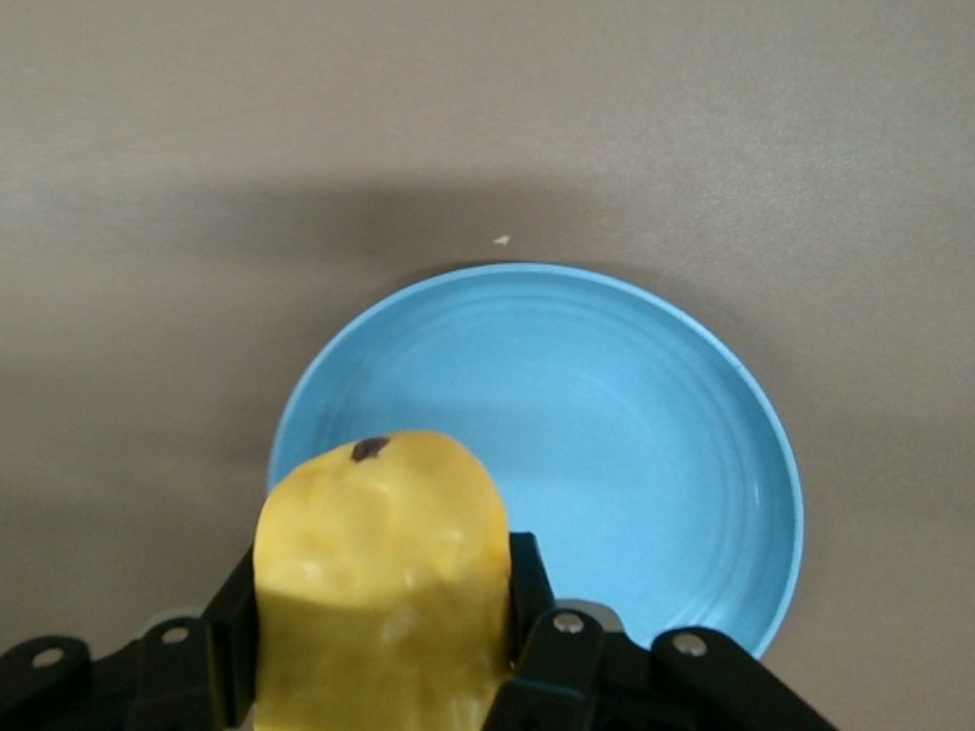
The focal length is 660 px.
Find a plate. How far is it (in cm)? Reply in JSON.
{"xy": [633, 446], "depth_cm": 24.7}
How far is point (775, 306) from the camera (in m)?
0.231
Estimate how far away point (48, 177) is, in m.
0.277
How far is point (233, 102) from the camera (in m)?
0.255
